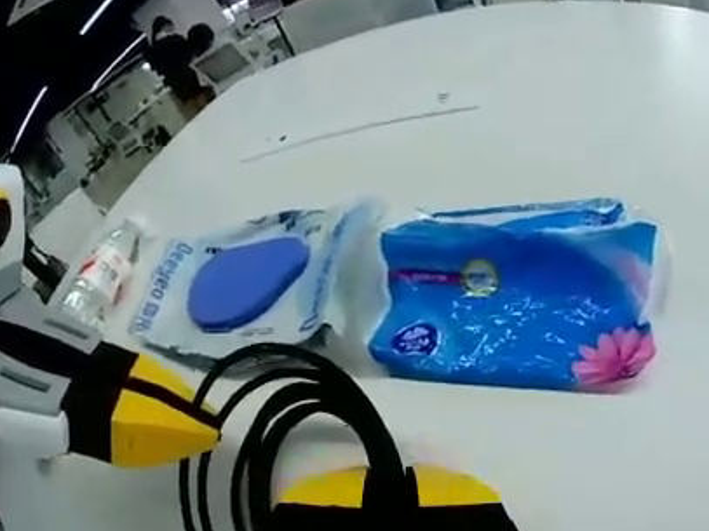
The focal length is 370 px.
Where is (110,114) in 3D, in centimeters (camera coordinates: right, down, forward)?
(-328.1, -210.4, 382.1)

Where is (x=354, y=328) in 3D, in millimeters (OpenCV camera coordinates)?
(0, 30, 172)

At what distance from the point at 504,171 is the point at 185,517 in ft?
0.947

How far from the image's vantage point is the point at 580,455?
0.347 ft

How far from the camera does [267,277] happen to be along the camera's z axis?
0.230 metres

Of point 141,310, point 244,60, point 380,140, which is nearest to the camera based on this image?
point 141,310

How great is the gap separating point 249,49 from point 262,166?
262.0cm

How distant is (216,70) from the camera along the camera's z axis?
7.815 feet

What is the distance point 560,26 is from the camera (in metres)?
0.428

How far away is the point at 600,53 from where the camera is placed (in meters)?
0.323

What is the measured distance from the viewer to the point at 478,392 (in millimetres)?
143

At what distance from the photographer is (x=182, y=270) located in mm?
294

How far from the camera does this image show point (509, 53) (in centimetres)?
38.7

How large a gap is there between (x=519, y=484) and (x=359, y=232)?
142 millimetres

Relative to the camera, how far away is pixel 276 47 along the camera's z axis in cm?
304.1

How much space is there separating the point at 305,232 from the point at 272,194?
109 mm

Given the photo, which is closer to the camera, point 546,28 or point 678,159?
point 678,159

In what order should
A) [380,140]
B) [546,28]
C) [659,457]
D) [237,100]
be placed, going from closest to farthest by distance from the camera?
1. [659,457]
2. [380,140]
3. [546,28]
4. [237,100]

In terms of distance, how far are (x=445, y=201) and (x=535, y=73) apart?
23.2 centimetres

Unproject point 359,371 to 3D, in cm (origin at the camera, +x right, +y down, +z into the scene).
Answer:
(0.2, 5.2, 17.4)

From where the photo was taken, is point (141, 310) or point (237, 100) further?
point (237, 100)

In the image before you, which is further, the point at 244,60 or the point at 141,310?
the point at 244,60

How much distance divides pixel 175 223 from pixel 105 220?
0.385m
